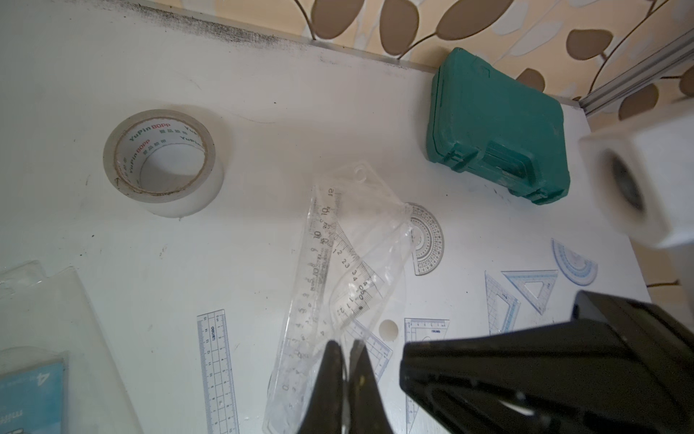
<question>If the image were flipped top to bottom before planning, on which side, left or right, would the tape roll appear?</question>
<answer>left</answer>
<question>Could the gripper sweep through the whole right half of the photo and hit the tape roll?</question>
<answer>no</answer>
